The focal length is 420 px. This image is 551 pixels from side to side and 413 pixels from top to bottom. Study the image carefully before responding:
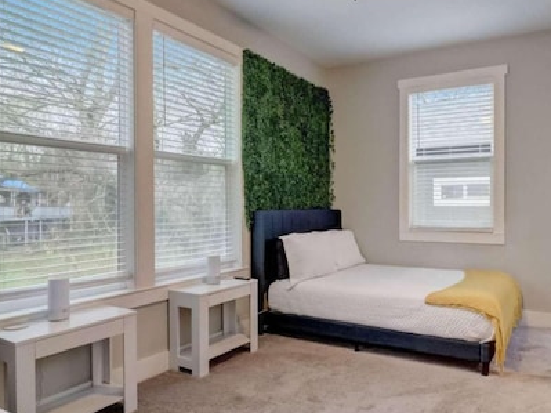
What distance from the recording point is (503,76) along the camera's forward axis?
408 centimetres

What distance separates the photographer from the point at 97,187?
287 cm

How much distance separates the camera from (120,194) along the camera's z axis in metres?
2.99

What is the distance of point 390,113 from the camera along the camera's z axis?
4805mm

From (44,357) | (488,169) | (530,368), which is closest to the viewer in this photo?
(44,357)

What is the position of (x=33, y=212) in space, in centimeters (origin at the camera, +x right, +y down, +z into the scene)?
(-133, 4, 254)

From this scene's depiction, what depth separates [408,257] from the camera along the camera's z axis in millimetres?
4660

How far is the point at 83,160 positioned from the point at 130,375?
4.35 feet

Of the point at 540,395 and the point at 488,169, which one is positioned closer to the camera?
the point at 540,395

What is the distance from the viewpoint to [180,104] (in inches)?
134

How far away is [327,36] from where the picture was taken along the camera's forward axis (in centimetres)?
427

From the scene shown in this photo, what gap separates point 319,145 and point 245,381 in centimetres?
292

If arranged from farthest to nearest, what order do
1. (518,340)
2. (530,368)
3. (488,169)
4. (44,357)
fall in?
(488,169) → (518,340) → (530,368) → (44,357)

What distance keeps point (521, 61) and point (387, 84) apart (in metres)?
1.40

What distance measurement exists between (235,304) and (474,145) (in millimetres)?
2895

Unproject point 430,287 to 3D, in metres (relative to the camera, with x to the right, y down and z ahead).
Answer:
(1.28, 0.67, 3.35)

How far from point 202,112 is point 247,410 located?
7.52 feet

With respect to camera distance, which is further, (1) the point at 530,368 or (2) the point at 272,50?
(2) the point at 272,50

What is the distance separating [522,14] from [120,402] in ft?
14.1

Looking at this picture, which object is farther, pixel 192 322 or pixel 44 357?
pixel 192 322

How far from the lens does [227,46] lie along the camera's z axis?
12.3ft

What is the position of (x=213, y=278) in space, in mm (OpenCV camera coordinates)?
(-467, 562, 3349)

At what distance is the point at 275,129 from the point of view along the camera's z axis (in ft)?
14.1
